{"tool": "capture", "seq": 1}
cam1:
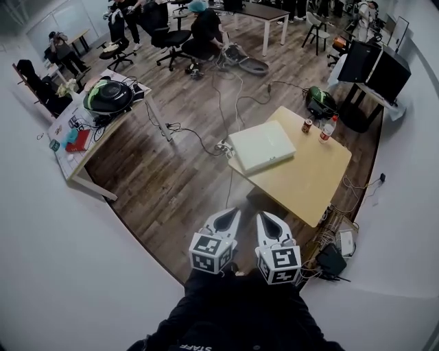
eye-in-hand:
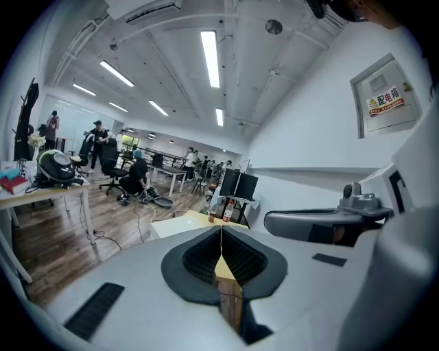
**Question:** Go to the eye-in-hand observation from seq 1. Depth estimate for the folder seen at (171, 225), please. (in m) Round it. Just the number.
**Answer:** 0.6

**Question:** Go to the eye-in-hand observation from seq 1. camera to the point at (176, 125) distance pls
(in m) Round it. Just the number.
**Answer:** 5.0

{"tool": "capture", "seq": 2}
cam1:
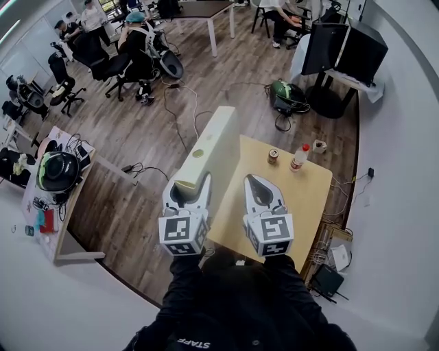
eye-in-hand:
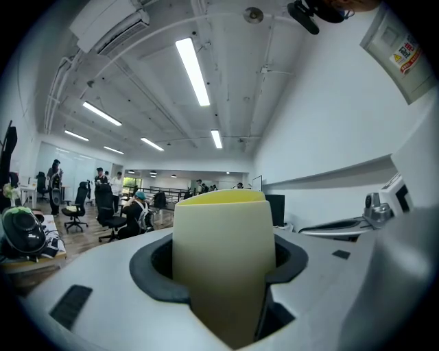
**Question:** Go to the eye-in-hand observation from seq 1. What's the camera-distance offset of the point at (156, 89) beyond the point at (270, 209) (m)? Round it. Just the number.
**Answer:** 1.4

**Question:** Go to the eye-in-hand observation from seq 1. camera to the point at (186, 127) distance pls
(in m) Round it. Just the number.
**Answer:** 5.0

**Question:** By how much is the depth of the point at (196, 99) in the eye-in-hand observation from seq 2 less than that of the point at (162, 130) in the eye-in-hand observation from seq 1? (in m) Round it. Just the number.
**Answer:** 2.7

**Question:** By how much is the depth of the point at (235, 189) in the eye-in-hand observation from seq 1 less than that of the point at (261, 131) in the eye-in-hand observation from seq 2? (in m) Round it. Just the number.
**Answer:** 1.0

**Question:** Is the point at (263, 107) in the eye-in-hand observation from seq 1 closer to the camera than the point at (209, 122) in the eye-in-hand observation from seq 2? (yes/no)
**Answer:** yes

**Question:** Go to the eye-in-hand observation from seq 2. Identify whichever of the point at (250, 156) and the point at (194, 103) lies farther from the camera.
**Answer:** point at (250, 156)

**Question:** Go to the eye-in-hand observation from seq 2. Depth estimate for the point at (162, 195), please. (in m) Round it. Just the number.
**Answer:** 2.3

